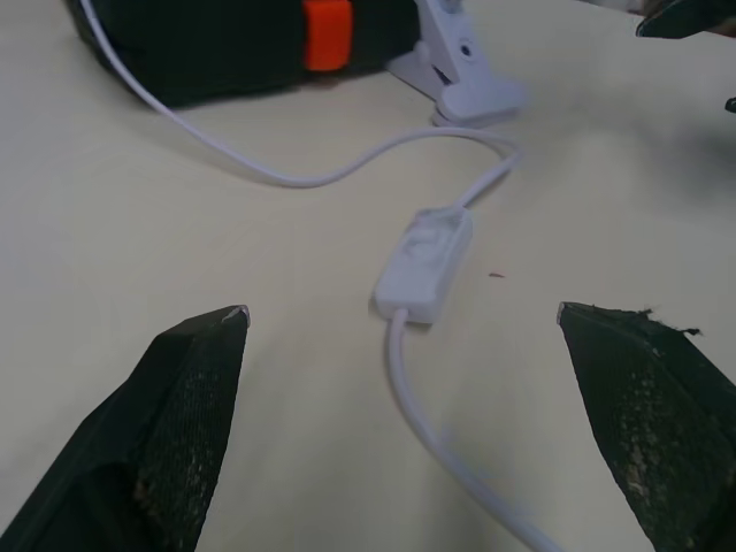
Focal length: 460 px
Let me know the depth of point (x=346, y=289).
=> Estimated at 7.3 inches.
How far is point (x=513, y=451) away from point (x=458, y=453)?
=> They're about 0.7 inches apart.
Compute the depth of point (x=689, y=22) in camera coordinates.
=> Its depth is about 9.5 inches.
